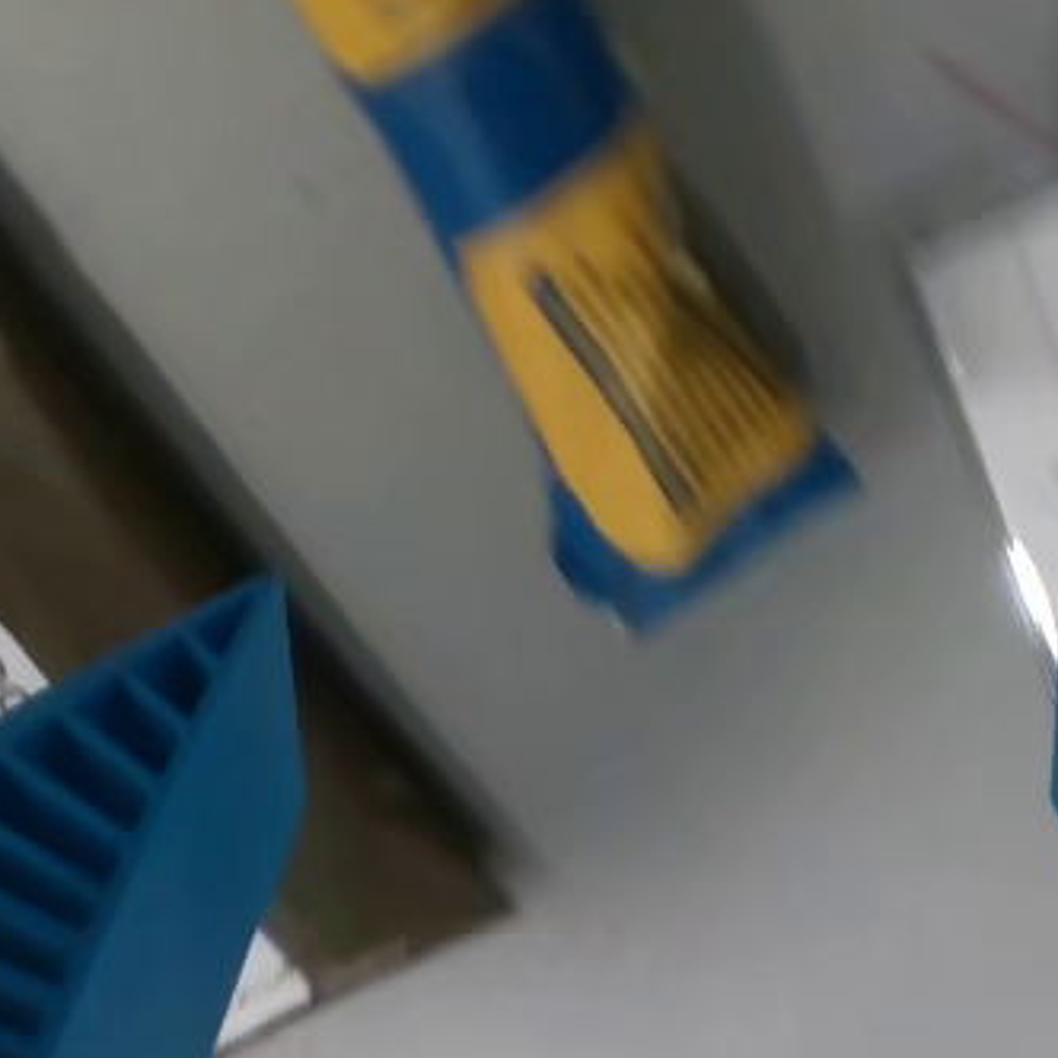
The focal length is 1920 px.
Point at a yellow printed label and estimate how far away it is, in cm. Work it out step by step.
Pixel: (664, 419)
Opposite edges: (545, 202), (727, 520)
Apparent size = √((727 − 545)² + (520 − 202)²) = 366 px
Physical size ≈ 4.8 cm
Distance = focal length × physical size / apparent size = 1920 × 4.8 / 366 = 25.2 cm
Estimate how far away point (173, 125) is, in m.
0.257
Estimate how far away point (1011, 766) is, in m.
0.297
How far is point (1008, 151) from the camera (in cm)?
25.8
